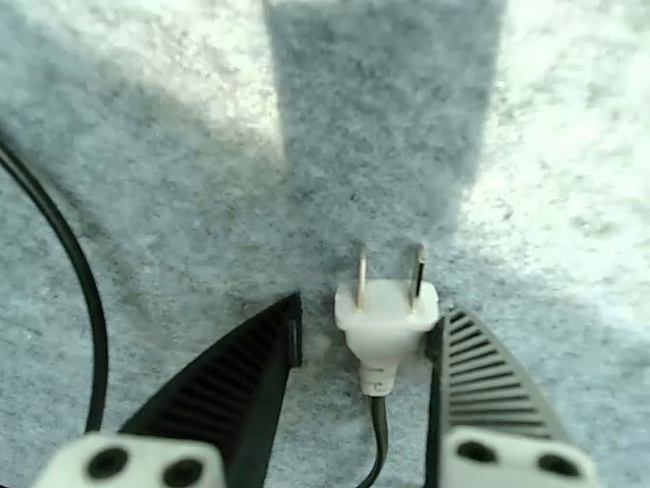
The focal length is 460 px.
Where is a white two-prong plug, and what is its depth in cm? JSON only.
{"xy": [384, 315], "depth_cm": 11.8}
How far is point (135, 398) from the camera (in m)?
0.182
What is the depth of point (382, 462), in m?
0.163
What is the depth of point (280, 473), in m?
0.207
